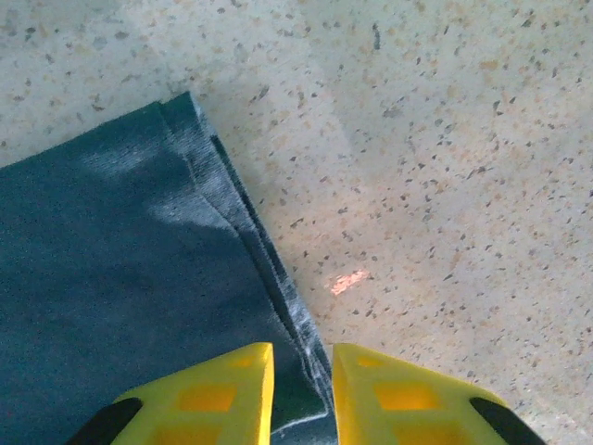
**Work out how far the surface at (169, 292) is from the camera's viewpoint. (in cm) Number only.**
12.2

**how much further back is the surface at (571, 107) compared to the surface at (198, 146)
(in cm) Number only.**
3.5

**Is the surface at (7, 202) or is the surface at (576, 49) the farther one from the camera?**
surface at (576, 49)

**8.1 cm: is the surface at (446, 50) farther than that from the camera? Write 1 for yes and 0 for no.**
1

